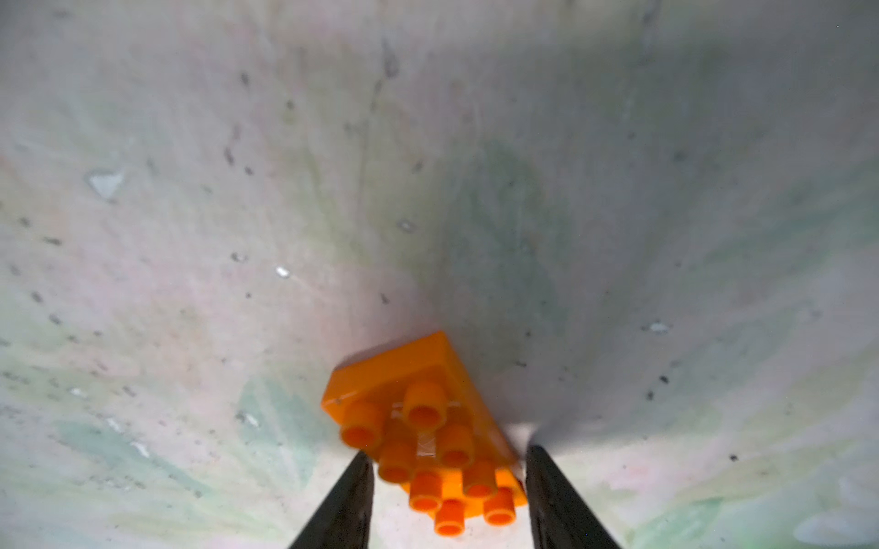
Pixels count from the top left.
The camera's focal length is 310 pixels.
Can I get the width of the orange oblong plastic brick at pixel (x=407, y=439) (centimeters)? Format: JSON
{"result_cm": 3}

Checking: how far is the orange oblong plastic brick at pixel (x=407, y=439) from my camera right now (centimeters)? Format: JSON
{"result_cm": 8}

